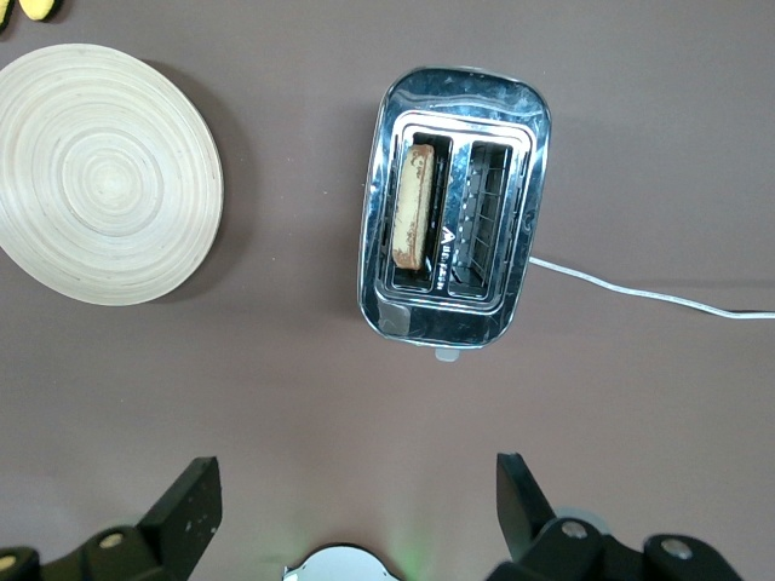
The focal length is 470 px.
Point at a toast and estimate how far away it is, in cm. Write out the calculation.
Pixel: (415, 206)
Edges: (404, 267), (420, 145)
Size in the image = √((420 - 404)² + (267 - 145)²) = 123 px
True size ≈ 10.1 cm
Distance = focal length · true size / size in the image = 470 · 10.1 / 123 = 38.6 cm
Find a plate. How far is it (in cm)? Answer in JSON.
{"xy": [109, 171], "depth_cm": 57.9}
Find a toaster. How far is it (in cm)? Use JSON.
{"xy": [454, 206], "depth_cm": 41.5}
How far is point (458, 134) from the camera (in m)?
0.401
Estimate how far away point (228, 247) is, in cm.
61.1
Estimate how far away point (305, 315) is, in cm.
63.0
